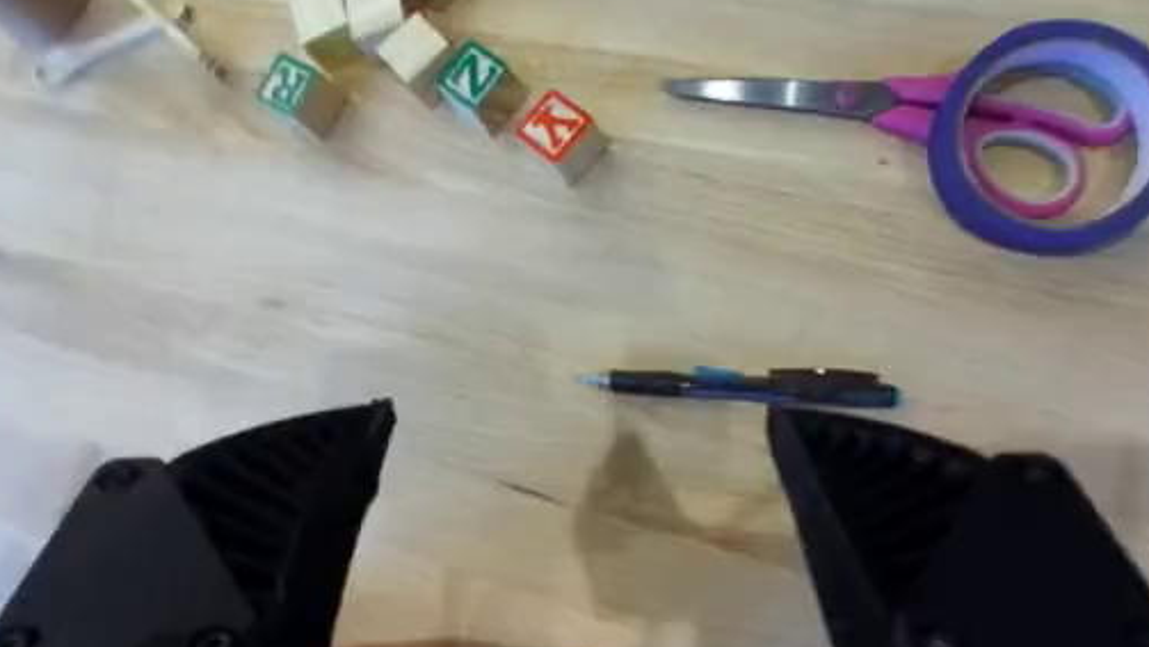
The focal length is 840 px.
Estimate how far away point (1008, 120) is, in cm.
37.8
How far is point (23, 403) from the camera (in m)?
0.481
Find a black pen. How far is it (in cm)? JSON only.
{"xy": [748, 385], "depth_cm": 38.3}
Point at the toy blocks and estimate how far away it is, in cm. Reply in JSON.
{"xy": [423, 49], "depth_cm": 43.4}
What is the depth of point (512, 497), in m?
0.402
